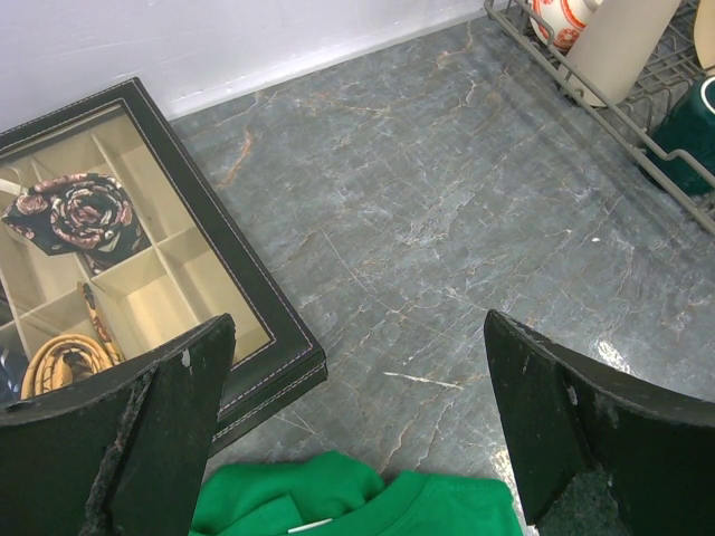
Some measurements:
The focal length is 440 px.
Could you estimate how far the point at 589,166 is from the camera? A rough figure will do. The camera is 19 inches from the point at 589,166.
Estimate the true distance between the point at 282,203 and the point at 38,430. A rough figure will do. Estimated: 16 inches.
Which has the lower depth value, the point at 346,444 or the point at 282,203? The point at 346,444 is in front.
